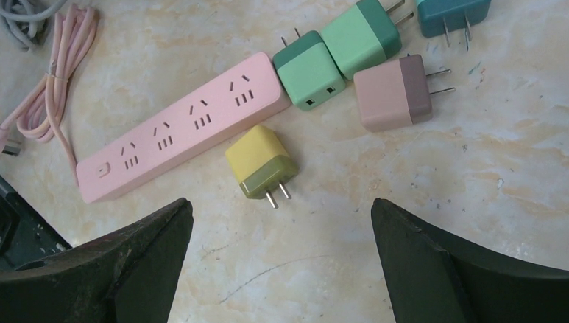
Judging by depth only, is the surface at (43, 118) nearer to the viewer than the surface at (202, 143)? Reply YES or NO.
NO
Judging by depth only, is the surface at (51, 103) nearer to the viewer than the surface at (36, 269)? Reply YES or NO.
NO
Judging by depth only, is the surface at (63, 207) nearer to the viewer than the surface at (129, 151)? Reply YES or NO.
NO
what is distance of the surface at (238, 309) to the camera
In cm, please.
26.1 centimetres
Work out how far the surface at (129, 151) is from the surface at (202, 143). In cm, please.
7.8 centimetres
